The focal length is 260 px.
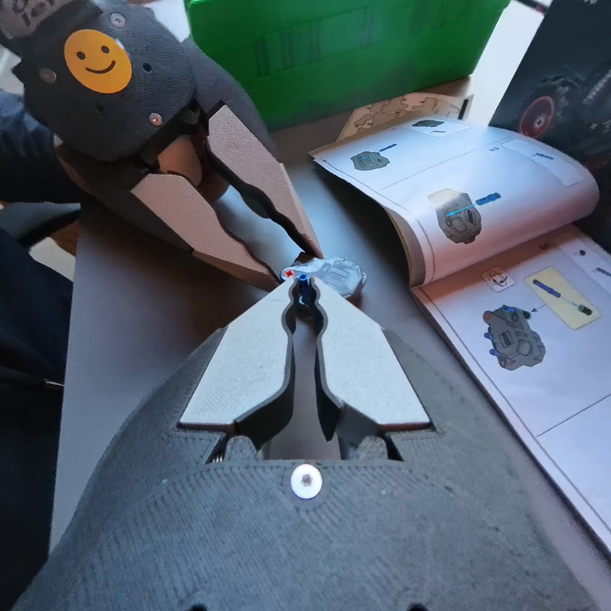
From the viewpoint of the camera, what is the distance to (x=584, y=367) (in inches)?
5.69

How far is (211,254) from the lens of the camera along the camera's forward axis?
14.6 centimetres

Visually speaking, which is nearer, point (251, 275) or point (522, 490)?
point (522, 490)

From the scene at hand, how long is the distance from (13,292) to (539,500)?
1.254ft

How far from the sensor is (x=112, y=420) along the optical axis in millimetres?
163

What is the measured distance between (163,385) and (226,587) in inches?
1.97

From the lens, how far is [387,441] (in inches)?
2.43

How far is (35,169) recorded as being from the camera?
8.58 inches

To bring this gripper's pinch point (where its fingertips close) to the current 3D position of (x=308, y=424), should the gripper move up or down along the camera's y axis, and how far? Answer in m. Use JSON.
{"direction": "down", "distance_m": 0.083}

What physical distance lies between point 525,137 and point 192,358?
0.260m

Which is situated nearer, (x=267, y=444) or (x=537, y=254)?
(x=267, y=444)

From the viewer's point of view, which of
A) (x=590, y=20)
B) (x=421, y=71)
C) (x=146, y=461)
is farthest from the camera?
(x=421, y=71)

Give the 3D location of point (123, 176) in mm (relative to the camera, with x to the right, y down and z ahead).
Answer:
(-92, -65, 129)

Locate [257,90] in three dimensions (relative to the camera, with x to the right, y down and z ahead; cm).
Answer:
(-4.3, -19.7, 23.4)

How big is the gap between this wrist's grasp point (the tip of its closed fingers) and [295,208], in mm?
46

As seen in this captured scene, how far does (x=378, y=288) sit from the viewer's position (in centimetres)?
18.2

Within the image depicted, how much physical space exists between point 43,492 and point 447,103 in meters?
0.476

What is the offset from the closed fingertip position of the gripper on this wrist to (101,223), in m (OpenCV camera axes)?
(-0.193, -0.063, 0.090)

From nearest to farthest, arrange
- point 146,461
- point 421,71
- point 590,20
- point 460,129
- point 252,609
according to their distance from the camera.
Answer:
1. point 252,609
2. point 146,461
3. point 590,20
4. point 460,129
5. point 421,71

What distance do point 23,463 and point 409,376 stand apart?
25.8cm

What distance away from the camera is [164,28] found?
0.125 m

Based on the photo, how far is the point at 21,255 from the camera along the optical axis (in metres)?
0.240

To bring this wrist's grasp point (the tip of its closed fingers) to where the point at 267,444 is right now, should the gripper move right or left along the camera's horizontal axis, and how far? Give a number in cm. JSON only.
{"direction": "left", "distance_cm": 2.1}

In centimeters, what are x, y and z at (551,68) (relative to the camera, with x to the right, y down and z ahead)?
(15.2, -14.6, 15.8)

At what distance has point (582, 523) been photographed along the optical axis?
4.66 inches

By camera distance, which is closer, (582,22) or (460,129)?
(582,22)

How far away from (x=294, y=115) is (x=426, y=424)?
0.305 metres
